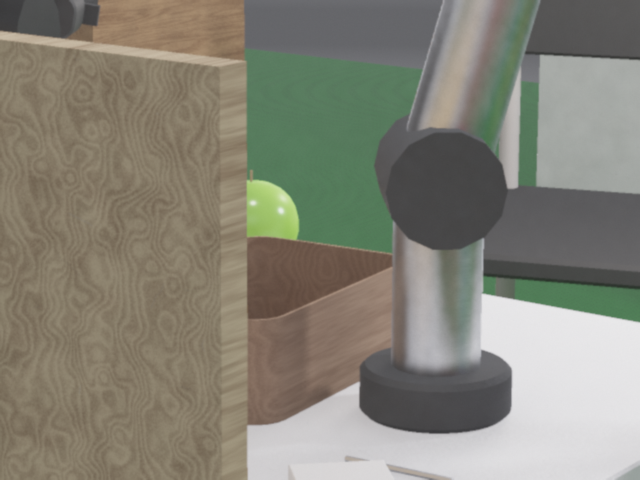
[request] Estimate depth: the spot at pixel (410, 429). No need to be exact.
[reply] The spot at pixel (410, 429) sits about 1.5 m away.
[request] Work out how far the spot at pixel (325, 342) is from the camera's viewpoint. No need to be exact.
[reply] Its depth is about 1.6 m.
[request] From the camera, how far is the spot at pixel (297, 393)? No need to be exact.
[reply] Approximately 1.5 m.
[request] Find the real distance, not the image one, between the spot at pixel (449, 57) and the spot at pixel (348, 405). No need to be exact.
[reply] Just about 0.3 m.
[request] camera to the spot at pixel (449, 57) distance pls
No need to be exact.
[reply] Roughly 1.5 m.
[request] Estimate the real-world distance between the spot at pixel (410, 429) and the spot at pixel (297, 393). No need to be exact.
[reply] Somewhere around 0.1 m.
